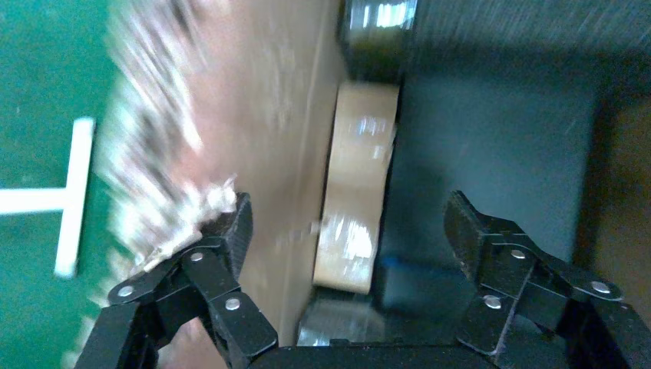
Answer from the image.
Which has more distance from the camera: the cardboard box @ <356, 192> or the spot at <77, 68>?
The spot at <77, 68>.

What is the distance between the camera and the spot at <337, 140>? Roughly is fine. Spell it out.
Thirty centimetres.

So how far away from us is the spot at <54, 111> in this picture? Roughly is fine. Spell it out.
Thirty-six centimetres.

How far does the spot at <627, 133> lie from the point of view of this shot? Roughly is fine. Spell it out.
Twenty-six centimetres.

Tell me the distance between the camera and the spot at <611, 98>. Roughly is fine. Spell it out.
Twenty-seven centimetres.

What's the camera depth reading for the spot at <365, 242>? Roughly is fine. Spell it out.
Thirty centimetres.

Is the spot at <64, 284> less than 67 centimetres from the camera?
Yes.

